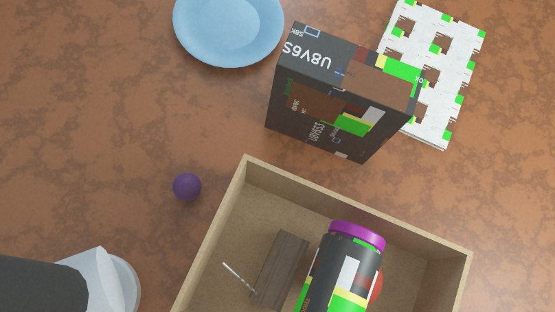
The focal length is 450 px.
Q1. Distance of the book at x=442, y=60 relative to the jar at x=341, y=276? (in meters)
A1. I get 0.429 meters.

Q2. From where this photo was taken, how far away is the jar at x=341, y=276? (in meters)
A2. I'd estimate 0.487 meters.

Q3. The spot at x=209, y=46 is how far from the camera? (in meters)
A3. It's 0.707 meters away.

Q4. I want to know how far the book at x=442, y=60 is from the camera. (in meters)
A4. 0.736 meters.

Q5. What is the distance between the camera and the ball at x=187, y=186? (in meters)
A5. The depth is 0.611 meters.

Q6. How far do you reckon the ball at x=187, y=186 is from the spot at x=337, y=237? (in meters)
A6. Just about 0.221 meters.

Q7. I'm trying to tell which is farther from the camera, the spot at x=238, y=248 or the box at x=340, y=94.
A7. The more distant is the spot at x=238, y=248.

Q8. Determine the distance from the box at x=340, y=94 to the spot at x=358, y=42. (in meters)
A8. roughly 0.277 meters

